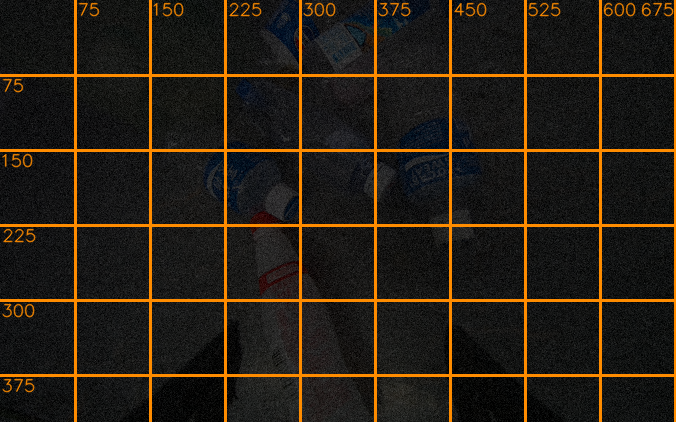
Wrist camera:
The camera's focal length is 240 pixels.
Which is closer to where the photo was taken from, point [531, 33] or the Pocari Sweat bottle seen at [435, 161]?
the Pocari Sweat bottle seen at [435, 161]
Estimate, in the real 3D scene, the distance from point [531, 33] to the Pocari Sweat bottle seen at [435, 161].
8.0 inches
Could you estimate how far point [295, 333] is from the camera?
7.2 inches
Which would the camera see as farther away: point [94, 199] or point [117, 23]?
point [94, 199]
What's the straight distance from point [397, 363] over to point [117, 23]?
14.1 inches
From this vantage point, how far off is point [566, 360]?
7.2 inches
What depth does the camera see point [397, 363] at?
8.2 inches
